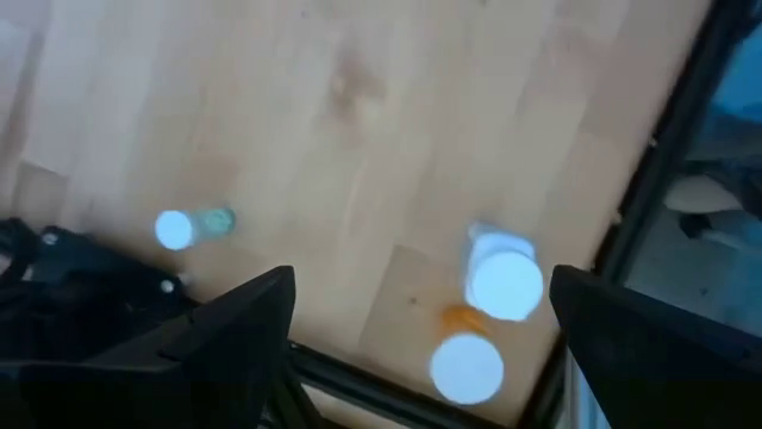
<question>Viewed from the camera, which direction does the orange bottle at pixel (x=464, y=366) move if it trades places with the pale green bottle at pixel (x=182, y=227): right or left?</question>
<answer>left</answer>
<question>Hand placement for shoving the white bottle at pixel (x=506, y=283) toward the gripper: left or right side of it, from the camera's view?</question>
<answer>right</answer>
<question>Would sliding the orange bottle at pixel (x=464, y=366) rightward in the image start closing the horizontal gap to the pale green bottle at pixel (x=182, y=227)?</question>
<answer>no</answer>
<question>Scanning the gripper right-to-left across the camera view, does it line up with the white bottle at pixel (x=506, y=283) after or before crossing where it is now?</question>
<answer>before</answer>
